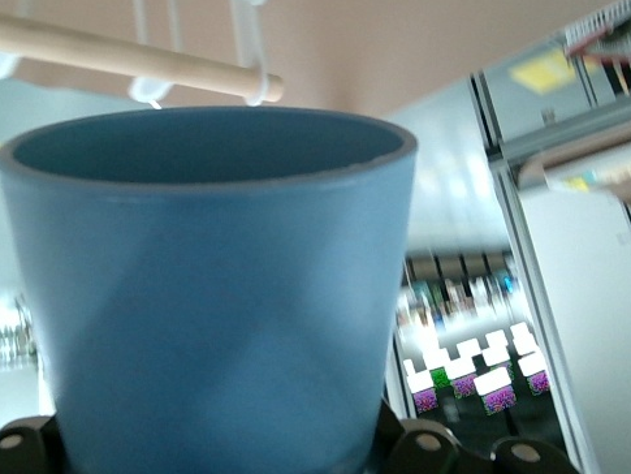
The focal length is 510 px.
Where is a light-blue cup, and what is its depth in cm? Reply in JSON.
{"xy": [212, 301], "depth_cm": 7.8}
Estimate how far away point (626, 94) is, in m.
1.058
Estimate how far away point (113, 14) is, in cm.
43.8
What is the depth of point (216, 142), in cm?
13.8
